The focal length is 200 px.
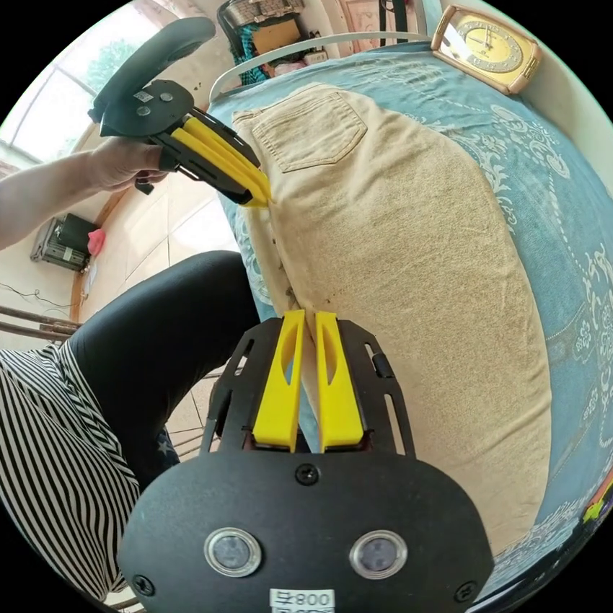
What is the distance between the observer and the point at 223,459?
44 millimetres

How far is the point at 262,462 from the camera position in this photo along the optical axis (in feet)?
0.14

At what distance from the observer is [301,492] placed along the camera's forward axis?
0.04 metres

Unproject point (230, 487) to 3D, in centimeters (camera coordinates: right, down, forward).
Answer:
(-2.0, 4.6, 3.7)

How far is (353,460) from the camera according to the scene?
0.04m

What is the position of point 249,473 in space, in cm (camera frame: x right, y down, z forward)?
(-1.5, 4.4, 4.1)

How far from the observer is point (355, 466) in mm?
43

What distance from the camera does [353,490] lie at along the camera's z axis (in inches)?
1.48

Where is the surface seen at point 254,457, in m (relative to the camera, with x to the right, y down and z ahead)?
(-0.015, 0.041, 0.045)

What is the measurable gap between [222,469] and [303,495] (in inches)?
0.89

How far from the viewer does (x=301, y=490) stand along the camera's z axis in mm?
38

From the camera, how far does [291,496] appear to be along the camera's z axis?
0.119 feet

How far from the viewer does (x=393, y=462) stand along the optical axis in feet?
0.14
